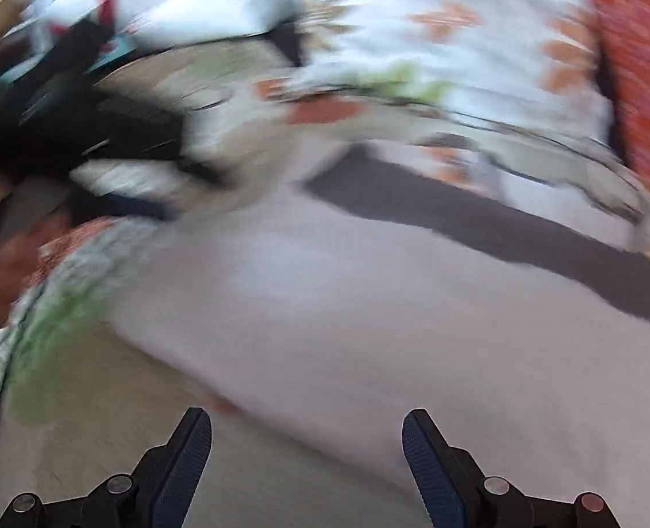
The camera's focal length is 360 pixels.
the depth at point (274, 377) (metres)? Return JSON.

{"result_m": 0.164}

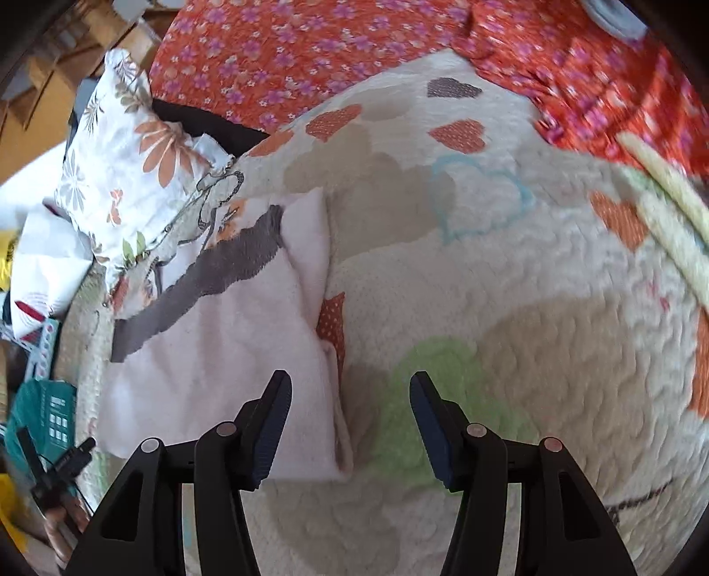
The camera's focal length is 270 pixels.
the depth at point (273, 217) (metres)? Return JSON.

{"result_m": 0.245}

